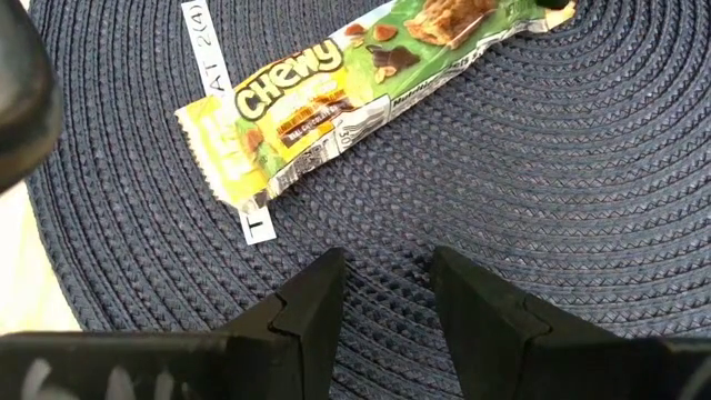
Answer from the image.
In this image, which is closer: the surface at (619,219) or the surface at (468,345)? The surface at (468,345)
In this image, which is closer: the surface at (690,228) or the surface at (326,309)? The surface at (326,309)
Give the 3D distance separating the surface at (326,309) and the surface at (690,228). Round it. Approximately 12 cm
